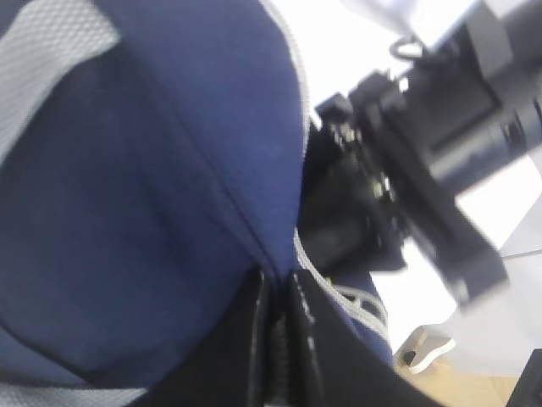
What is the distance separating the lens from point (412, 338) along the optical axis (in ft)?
4.776

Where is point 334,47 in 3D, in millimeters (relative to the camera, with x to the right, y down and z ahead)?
(80, -180, 528)

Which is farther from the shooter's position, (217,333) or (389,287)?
(389,287)

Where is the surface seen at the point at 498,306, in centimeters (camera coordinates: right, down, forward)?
(62.6, 32.2, 116.0)

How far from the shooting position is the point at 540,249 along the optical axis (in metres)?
0.986

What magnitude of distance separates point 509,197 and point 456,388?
3.702 ft

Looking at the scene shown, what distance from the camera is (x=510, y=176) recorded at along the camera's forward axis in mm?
661

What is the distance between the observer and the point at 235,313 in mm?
91

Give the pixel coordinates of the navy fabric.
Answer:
[169,170]

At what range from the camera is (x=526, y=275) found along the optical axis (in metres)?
1.054

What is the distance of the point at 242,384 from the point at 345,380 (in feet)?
0.053

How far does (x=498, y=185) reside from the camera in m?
0.636

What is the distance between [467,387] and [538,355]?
3.586 feet

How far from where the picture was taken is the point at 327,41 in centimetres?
52.2

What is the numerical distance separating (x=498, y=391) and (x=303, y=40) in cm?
165.6

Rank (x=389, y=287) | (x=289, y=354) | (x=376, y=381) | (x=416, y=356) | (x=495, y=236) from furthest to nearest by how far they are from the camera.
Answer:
(x=416, y=356), (x=495, y=236), (x=389, y=287), (x=289, y=354), (x=376, y=381)

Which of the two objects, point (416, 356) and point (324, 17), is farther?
point (416, 356)

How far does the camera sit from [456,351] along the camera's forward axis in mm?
1378
